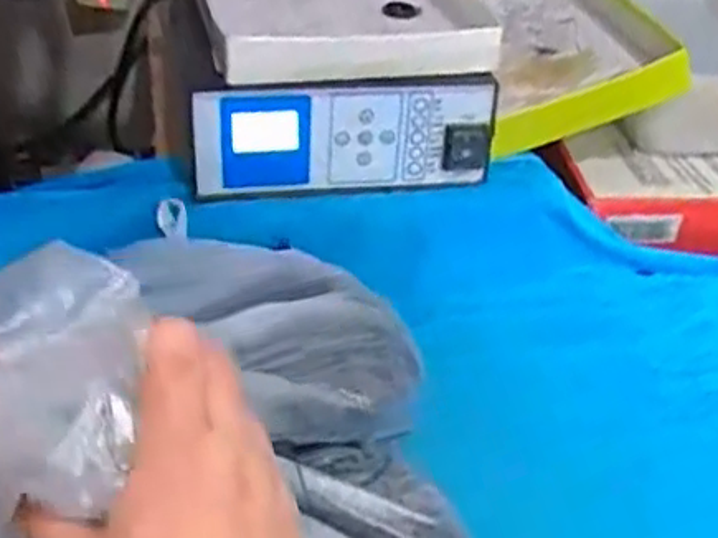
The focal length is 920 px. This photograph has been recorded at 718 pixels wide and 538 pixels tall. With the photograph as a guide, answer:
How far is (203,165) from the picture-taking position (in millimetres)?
638

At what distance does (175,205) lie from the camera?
609 millimetres

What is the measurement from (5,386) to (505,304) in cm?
39.9

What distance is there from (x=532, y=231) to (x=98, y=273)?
410 millimetres

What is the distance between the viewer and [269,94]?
1.981 ft

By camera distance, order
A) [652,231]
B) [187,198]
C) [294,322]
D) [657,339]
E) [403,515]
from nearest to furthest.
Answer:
[403,515]
[294,322]
[657,339]
[187,198]
[652,231]

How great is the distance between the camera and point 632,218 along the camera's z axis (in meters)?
0.74

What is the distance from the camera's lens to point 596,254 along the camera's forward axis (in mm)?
644

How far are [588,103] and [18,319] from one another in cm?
52.5

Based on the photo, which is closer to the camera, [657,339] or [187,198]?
[657,339]

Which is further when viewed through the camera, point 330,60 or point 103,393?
point 330,60

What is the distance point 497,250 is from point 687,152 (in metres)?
0.29

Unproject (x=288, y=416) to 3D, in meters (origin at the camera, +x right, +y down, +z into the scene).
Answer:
(-0.030, 0.062, 0.386)

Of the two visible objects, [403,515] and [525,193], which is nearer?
[403,515]

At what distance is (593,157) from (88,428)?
0.59 m

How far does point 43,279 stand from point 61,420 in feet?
0.16

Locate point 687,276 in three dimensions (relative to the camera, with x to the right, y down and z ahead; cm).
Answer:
(24.0, 0.5, 66.5)

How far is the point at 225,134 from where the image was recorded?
2.036 feet

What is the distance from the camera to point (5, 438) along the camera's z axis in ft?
0.93

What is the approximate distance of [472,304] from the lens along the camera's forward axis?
618mm

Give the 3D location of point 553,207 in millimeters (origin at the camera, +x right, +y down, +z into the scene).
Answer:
(138, -44, 650)

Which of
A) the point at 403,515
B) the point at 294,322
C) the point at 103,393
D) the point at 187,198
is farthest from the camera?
the point at 187,198

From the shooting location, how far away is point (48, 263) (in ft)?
0.92
